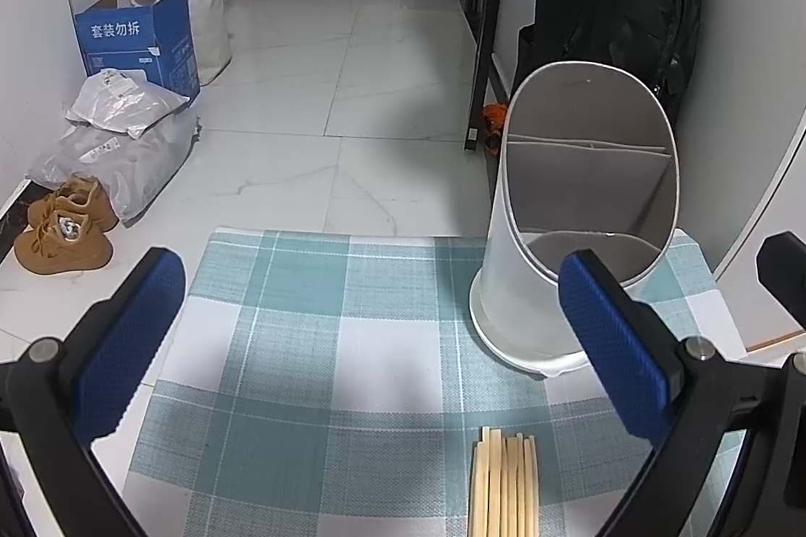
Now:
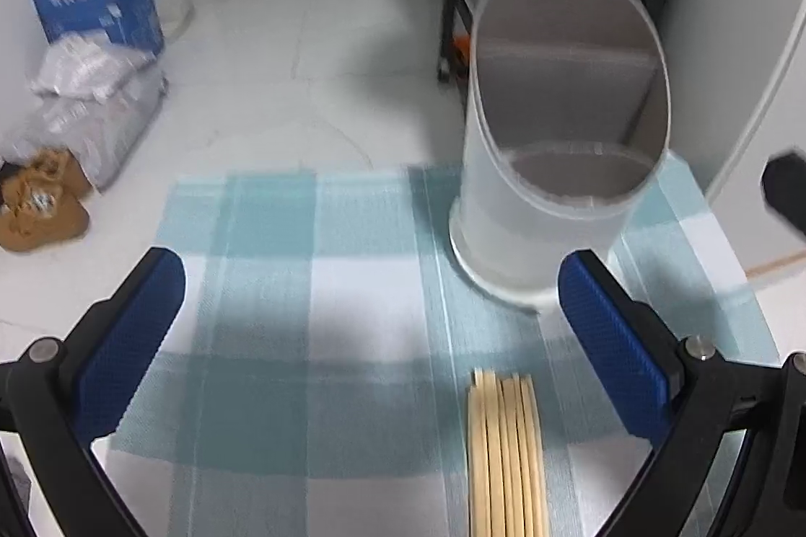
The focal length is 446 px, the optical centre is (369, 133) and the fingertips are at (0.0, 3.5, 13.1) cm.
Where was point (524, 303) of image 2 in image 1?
[533, 369]
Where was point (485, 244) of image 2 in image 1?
[502, 314]
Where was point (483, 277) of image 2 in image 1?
[498, 344]
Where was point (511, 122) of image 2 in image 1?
[534, 207]
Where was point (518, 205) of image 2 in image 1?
[534, 279]
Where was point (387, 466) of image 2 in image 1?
[395, 508]
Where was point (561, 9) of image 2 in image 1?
[587, 106]
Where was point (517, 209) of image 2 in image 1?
[533, 283]
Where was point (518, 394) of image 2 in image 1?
[520, 451]
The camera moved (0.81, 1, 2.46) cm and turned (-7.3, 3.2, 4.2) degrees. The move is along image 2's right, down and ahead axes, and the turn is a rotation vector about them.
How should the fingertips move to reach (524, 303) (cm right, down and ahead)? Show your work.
Match in image 1: (533, 369)
Lens distortion: too large to triangulate
Estimated depth ≈ 24.1 cm
Right of the camera ≈ 9.2 cm
Down from the camera ≈ 10.1 cm
From the fingertips = (right, down, depth) - fingertips = (9.2, 10.1, 24.1) - (0.0, 3.5, 13.1) = (9.2, 6.6, 11.0) cm
Between the fingers? no
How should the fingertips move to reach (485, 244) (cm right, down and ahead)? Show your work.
Match in image 1: (502, 314)
Lens distortion: too large to triangulate
Estimated depth ≈ 23.3 cm
Right of the camera ≈ 6.4 cm
Down from the camera ≈ 6.1 cm
From the fingertips = (right, down, depth) - fingertips = (6.4, 6.1, 23.3) - (0.0, 3.5, 13.1) = (6.4, 2.6, 10.2) cm
Between the fingers? no
